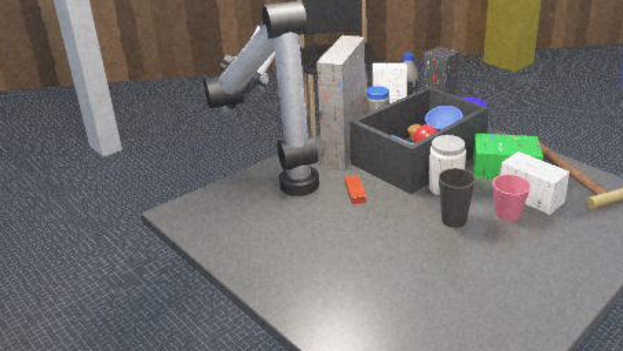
The cup located at (x=455, y=197) and the bowl located at (x=443, y=116) are 0.4 m apart.
The 3D distance between the jar located at (x=444, y=157) and the box located at (x=539, y=181) comes to 0.2 m.
Of the spot at pixel (x=446, y=339) and the jar located at (x=444, y=157), nearest the camera position is the spot at pixel (x=446, y=339).
Between the spot at pixel (x=277, y=52) and the spot at pixel (x=400, y=124), the one lying at greater depth is the spot at pixel (x=400, y=124).
Of the bowl located at (x=443, y=116) and the box located at (x=539, y=181), the one in front from the camera's view is the box.
Relative to the camera, the cup located at (x=455, y=197) sits at a depth of 1.2 m.
The camera is separated from the spot at pixel (x=367, y=303) by 1.1 m.
